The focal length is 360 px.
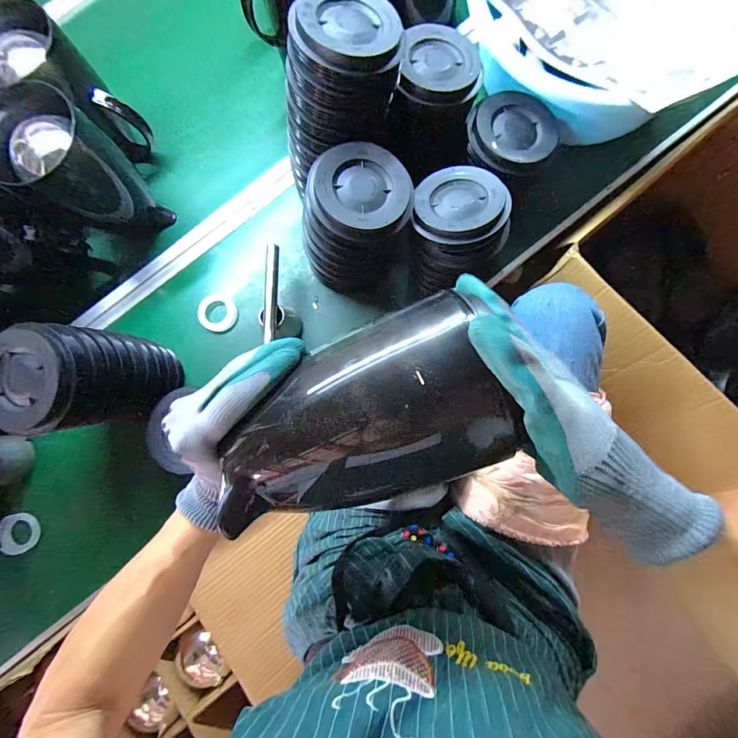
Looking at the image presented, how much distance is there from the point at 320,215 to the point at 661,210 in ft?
2.342

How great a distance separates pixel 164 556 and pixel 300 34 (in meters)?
0.503

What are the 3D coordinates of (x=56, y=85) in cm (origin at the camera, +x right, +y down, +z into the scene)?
(-38.6, -35.1, 44.4)

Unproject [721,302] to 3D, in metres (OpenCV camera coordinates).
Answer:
(0.717, -0.134, 0.729)

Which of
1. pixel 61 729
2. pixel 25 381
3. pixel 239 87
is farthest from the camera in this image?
pixel 239 87

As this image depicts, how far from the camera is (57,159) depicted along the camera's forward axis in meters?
0.448

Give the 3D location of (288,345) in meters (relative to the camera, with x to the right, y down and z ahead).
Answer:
(-0.057, -0.017, 0.255)

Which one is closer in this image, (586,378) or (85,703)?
(85,703)

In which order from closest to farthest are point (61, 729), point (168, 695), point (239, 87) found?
point (61, 729)
point (168, 695)
point (239, 87)

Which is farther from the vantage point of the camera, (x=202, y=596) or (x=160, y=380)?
(x=202, y=596)

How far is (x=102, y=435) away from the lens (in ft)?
2.146

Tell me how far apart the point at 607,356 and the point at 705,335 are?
0.420 metres

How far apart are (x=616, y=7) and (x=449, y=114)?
0.265 metres

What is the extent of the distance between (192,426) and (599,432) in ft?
0.786

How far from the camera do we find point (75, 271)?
1.887 feet

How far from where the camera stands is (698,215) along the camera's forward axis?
691 mm

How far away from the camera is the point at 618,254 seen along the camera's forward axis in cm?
77.7

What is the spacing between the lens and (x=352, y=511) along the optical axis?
436mm

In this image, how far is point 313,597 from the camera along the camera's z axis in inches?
16.81

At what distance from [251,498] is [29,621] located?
79.1 cm

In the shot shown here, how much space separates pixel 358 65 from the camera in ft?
1.289

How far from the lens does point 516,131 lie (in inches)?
18.49
